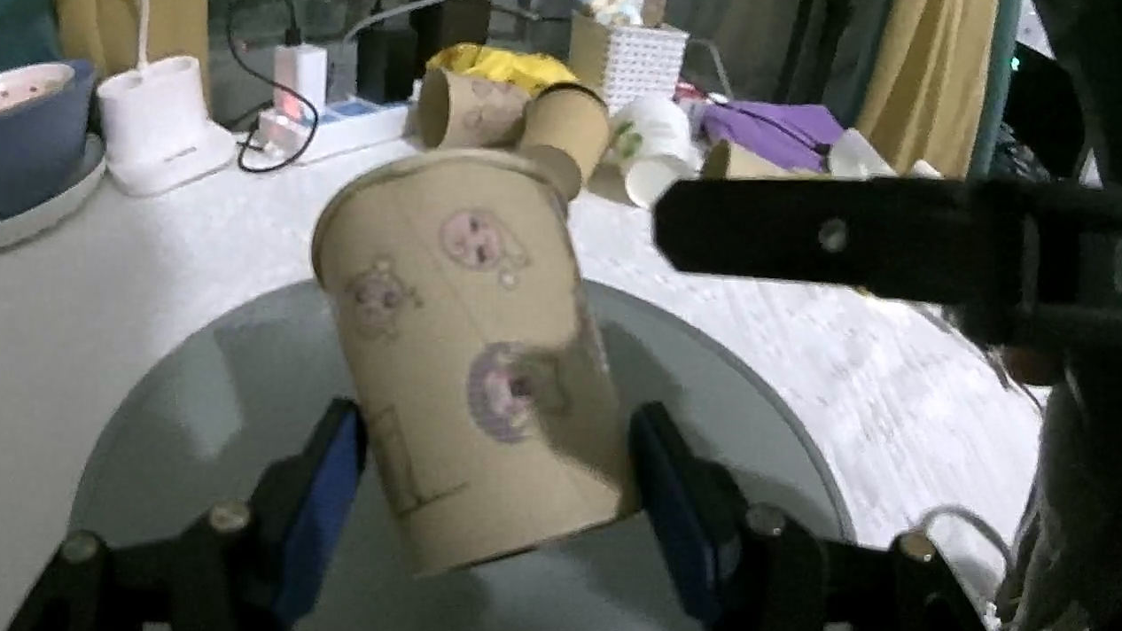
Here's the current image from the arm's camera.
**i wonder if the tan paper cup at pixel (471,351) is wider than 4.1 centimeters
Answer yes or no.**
Yes

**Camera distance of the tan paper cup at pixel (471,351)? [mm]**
Close to 102 millimeters.

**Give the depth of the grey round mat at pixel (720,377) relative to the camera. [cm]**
Estimated at 25.6 centimeters.

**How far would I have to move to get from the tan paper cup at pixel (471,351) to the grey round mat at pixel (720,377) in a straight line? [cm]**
The distance is about 19.8 centimeters.

